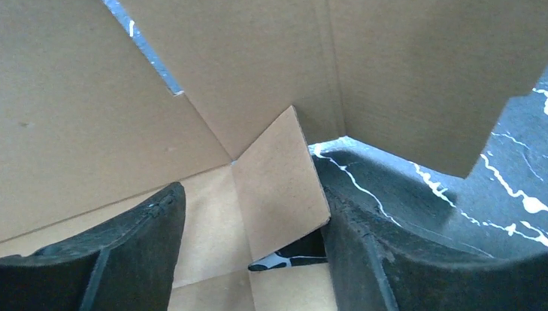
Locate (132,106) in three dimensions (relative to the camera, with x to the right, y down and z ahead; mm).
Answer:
(-57, -20, 129)

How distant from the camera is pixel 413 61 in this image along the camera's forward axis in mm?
104

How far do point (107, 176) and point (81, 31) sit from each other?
0.090 m

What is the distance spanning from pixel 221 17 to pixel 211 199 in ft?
0.348

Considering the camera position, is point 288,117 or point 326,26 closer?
point 326,26

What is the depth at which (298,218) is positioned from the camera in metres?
0.137

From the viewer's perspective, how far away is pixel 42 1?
0.287 feet

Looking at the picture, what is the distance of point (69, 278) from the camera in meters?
0.056

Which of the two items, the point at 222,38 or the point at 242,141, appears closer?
the point at 222,38

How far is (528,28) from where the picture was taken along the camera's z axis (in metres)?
0.078

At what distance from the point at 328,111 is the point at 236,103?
44 millimetres

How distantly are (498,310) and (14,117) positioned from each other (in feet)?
0.507

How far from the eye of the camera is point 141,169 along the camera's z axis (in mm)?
168

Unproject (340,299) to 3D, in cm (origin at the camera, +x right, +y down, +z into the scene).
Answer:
(2.3, 5.1, 11.6)

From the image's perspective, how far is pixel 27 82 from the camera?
0.354ft

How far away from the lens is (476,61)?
9.2cm

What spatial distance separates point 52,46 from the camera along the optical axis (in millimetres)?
99

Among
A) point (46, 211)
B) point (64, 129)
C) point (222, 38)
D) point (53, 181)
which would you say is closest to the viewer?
point (222, 38)

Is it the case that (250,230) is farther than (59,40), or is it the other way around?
(250,230)

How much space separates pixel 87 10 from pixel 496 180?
0.177 metres

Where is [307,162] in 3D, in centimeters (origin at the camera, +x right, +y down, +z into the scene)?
(1.4, 0.3, 13.5)

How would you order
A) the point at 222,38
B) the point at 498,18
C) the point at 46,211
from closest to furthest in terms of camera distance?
1. the point at 498,18
2. the point at 222,38
3. the point at 46,211

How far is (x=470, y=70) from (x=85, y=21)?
0.115 metres
